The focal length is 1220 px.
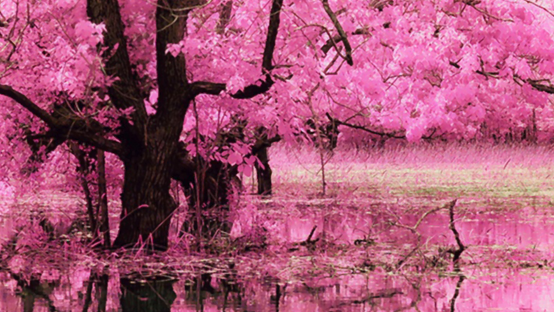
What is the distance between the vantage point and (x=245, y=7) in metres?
21.1

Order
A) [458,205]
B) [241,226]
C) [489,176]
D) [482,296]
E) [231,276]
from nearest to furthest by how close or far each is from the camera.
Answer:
[482,296]
[231,276]
[241,226]
[458,205]
[489,176]

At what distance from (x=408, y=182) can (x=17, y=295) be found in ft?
87.7

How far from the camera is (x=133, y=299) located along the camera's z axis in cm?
1363

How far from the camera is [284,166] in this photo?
178 feet

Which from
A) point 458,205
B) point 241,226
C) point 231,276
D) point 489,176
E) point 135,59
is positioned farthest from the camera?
point 489,176

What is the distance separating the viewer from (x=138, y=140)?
18.7 meters

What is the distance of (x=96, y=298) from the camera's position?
45.3 feet

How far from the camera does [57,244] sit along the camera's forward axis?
19478mm

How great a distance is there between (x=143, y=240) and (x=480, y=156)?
128 ft

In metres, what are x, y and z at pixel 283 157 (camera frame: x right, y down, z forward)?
(0.31, 0.05, 58.53)

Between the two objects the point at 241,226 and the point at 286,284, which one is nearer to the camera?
the point at 286,284

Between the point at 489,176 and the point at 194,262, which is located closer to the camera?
the point at 194,262

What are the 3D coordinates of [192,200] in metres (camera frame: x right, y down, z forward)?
(-1.56, 0.81, 22.58)

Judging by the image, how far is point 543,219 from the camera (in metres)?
24.2

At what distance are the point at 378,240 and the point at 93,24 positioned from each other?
601 cm

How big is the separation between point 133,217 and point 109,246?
633 millimetres

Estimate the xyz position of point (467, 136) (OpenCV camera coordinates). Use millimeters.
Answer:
(7521, -783, 47752)

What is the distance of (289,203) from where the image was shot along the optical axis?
30.2 meters

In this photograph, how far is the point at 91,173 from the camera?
2280cm

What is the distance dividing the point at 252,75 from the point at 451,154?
3725 centimetres

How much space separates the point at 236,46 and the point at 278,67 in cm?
78

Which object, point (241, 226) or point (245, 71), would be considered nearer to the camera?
point (245, 71)
